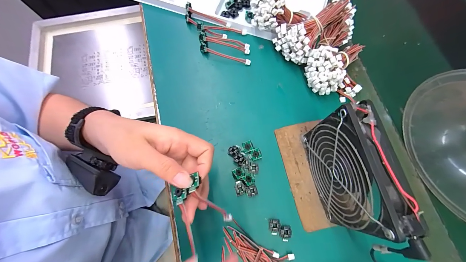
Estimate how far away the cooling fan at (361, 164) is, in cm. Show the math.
Opposite edges: (345, 103), (413, 259)
Real size ~ 18.8 cm
Apparent size = sqrt((413 - 345)**2 + (259 - 103)**2) = 170 px
Focal length ~ 200 px
Depth = focal length * real size / apparent size = 200 * 18.8 / 170 = 22.1 cm
